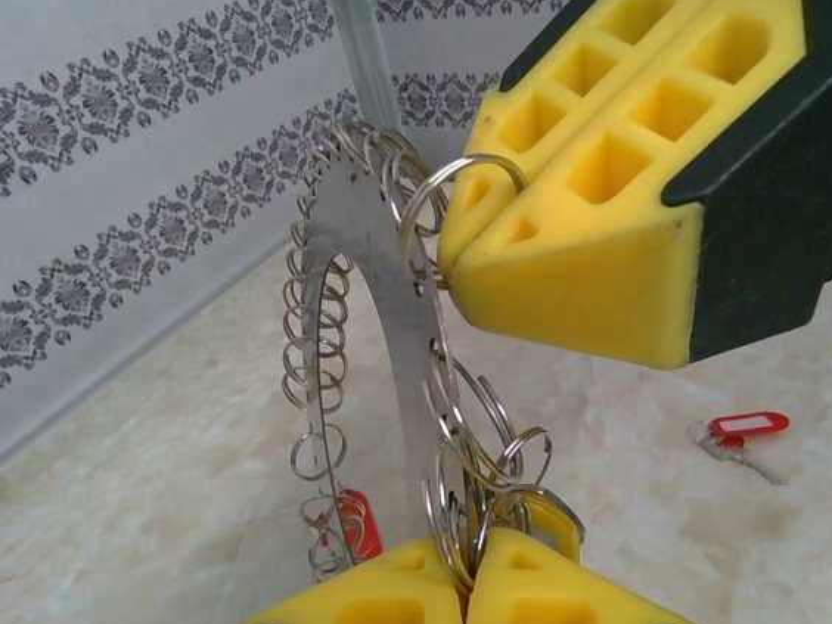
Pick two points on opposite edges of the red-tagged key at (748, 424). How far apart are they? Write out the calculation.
Physical span ≈ 4.8 cm
Edge pixels: (712, 429), (788, 419)
Apparent span = sqrt((788 - 712)^2 + (429 - 419)^2) = 77 px
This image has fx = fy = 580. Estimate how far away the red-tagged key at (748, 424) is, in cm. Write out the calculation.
Depth = focal length * physical span / apparent span = 580 * 4.8 / 77 = 36.2 cm
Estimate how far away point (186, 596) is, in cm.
36.0
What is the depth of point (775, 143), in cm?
7.2
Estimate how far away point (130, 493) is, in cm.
43.3
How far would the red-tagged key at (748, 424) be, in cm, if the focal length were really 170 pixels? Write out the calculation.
Depth = focal length * physical span / apparent span = 170 * 4.8 / 77 = 10.6 cm
